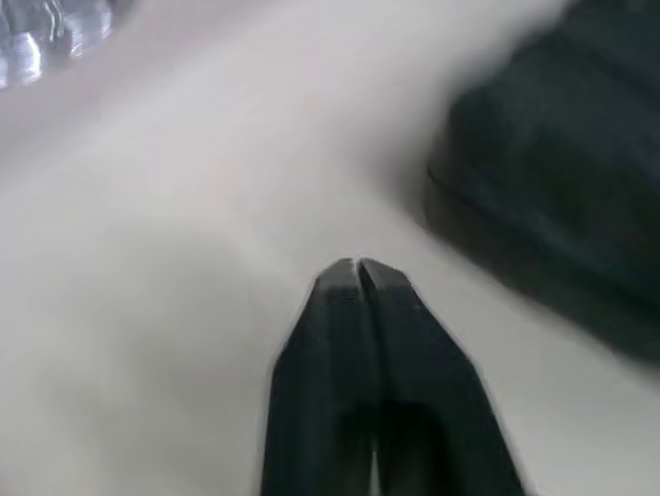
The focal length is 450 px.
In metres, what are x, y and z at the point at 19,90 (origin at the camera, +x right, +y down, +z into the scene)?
(-0.155, -0.079, 0.223)

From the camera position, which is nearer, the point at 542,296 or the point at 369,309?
the point at 369,309

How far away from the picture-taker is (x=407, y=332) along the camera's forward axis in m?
0.068

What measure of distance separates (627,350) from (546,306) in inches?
1.04

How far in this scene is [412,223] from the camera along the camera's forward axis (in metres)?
0.165

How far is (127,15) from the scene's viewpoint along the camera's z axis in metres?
0.258

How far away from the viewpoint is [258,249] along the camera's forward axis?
15.8 cm

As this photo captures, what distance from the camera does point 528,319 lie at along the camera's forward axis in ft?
0.491

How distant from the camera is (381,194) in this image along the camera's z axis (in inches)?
6.67

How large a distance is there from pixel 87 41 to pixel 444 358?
0.268 meters

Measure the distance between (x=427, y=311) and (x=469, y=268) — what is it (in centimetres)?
9.3

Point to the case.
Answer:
[571, 192]

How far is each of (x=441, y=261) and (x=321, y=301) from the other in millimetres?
96

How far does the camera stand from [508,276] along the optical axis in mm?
157

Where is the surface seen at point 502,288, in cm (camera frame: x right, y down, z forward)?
(5.9, 1.4, 15.5)

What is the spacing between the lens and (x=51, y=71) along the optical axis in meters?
0.231

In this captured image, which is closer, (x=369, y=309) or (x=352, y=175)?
(x=369, y=309)
